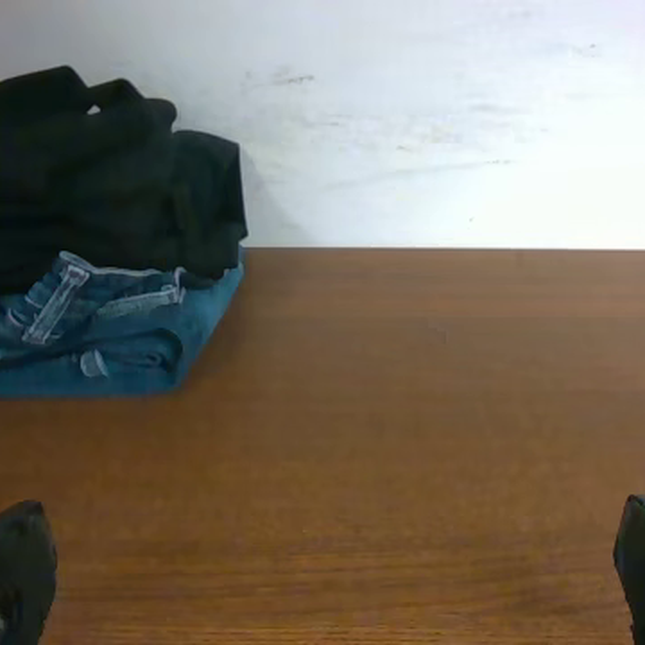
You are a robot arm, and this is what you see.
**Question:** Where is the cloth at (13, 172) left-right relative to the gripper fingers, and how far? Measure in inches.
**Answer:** 8 in to the left.

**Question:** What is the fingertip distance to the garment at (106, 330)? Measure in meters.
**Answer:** 0.34 m.

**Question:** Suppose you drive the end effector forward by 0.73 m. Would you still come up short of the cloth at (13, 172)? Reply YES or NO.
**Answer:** NO.

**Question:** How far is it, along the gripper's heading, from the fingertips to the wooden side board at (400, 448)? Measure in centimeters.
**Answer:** 22 cm.

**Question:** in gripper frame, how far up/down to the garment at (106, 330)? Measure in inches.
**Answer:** 4 in down.

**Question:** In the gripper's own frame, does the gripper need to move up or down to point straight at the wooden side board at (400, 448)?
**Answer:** Down.

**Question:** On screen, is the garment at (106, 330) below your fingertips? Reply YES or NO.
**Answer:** NO.

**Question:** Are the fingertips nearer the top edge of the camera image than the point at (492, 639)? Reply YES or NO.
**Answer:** YES.

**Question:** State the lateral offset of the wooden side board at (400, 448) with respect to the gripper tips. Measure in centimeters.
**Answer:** 4 cm to the right.

